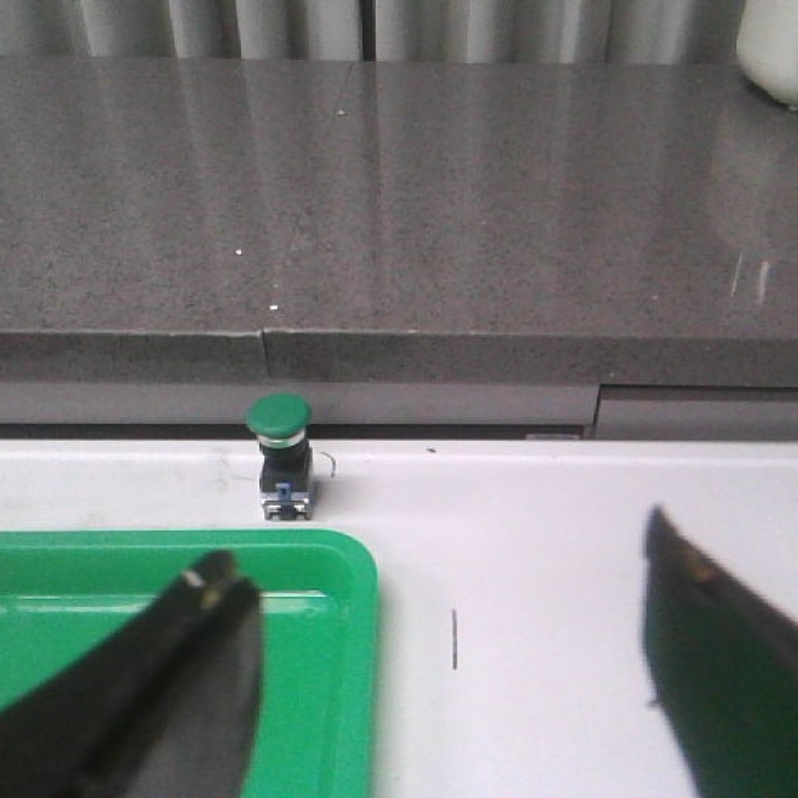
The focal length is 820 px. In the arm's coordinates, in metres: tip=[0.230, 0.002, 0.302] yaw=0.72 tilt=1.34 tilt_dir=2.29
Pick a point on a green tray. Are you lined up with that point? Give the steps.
Green tray: pixel (5, 607)
Spot straight below the gripper: below the picture
Offset right in the picture ~ -0.251 m
Offset up in the picture ~ 0.234 m
Picture right, in the arm's axes = (cos(yaw), sin(yaw)) = (cos(0.72), sin(0.72)) = (0.752, 0.659)
Picture up, in the arm's axes = (-sin(yaw), cos(yaw)) = (-0.659, 0.752)
Move = offset right * picture right + offset up * picture up = -0.251 * (0.752, 0.659) + 0.234 * (-0.659, 0.752) = (-0.343, 0.011) m
Goal = tip + move = (0.230, 0.002) + (-0.343, 0.011) = (-0.113, 0.013) m
Distance to move = sqrt((-0.343)**2 + 0.011**2) = 0.343 m
Lined up (within 0.02 m)? 0.343 >= 0.02, so no
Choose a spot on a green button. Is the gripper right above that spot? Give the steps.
Green button: pixel (278, 416)
Spot straight below the gripper: below the picture
Offset right in the picture ~ -0.102 m
Offset up in the picture ~ 0.314 m
Picture right, in the arm's axes = (cos(yaw), sin(yaw)) = (cos(0.72), sin(0.72)) = (0.752, 0.659)
Picture up, in the arm's axes = (-sin(yaw), cos(yaw)) = (-0.659, 0.752)
Move = offset right * picture right + offset up * picture up = -0.102 * (0.752, 0.659) + 0.314 * (-0.659, 0.752) = (-0.284, 0.169) m
Goal = tip + move = (0.230, 0.002) + (-0.284, 0.169) = (-0.054, 0.171) m
Distance to move = sqrt((-0.284)**2 + 0.169**2) = 0.330 m
Lined up (within 0.02 m)? 0.330 >= 0.02, so no
